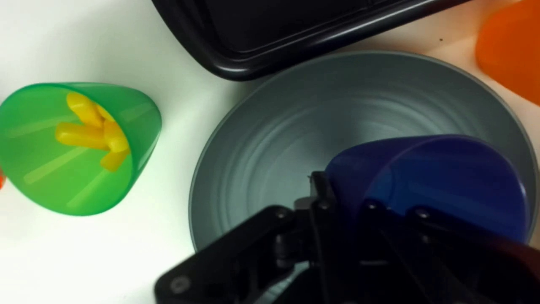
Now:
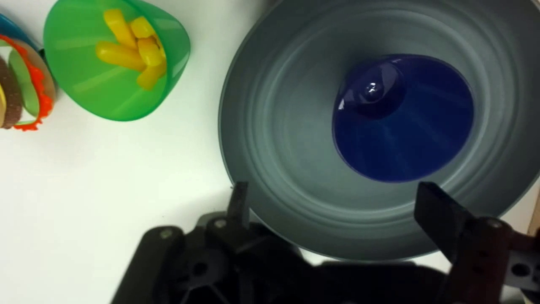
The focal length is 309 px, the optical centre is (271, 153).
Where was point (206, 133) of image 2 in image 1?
[176, 209]
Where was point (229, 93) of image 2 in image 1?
[201, 175]
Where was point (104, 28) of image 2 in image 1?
[67, 109]
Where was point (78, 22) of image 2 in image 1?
[36, 108]
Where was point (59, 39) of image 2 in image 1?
[12, 128]
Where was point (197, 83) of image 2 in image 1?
[168, 159]
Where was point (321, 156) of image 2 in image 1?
hidden
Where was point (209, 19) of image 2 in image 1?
[183, 97]
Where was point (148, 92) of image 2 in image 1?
[112, 174]
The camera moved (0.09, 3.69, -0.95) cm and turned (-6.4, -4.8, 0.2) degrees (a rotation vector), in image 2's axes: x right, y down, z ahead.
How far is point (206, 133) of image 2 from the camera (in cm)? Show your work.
In image 1: (176, 209)
Lens distortion: small
Without the rotation = (176, 209) rotated by (6.4, 4.8, -0.2) degrees = (205, 173)
Disparity in y = 173 − 133 = 40 px
Pixels from centre = 173 − 153 = 20 px
Depth = (focal length × move down − pixels from centre × move ahead) / disparity = (309 × 3.69 − 20 × (-0.95)) / 40 = (1140.21 − (-19)) / 40 = 1159.21 / 40 = 29.0 cm
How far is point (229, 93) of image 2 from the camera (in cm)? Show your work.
In image 1: (201, 175)
Lens distortion: small
Without the rotation = (201, 175) rotated by (6.4, 4.8, -0.2) degrees = (228, 141)
Disparity in y = 141 − 93 = 48 px
Pixels from centre = 141 − 153 = -12 px
Depth = (focal length × move down − pixels from centre × move ahead) / disparity = (309 × 3.69 − (-12) × (-0.95)) / 48 = (1140.21 − 11.4) / 48 = 1128.81 / 48 = 23.5 cm
